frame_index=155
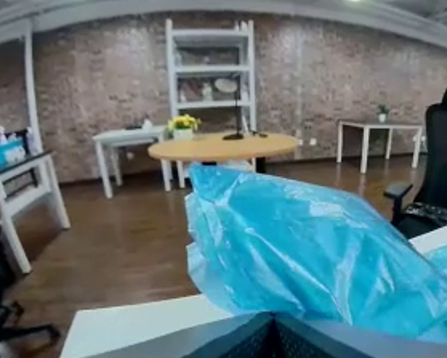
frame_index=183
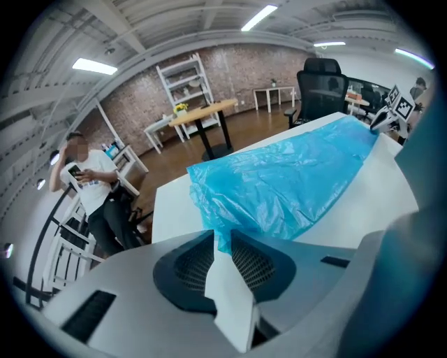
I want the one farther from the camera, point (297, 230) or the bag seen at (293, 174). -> bag seen at (293, 174)
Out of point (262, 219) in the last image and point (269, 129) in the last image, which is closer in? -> point (262, 219) in the last image
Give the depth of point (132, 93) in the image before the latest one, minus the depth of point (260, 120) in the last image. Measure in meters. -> 0.85
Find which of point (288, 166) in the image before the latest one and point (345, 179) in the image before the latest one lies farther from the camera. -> point (288, 166) in the image before the latest one
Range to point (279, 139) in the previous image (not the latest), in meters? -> 1.56
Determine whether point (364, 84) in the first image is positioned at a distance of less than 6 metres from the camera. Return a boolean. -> True
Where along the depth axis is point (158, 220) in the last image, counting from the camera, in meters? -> 0.16
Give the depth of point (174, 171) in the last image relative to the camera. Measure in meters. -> 1.77
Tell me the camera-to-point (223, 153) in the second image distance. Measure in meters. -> 1.70
